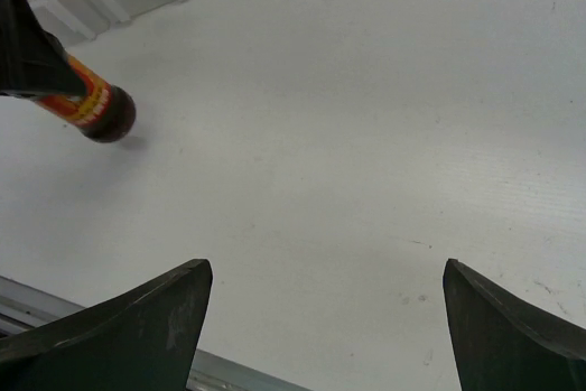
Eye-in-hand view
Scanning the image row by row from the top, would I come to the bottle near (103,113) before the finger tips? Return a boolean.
true
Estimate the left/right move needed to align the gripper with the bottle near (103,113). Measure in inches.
left: 9.1 inches
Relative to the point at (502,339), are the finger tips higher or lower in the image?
higher
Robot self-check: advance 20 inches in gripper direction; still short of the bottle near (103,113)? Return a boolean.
false
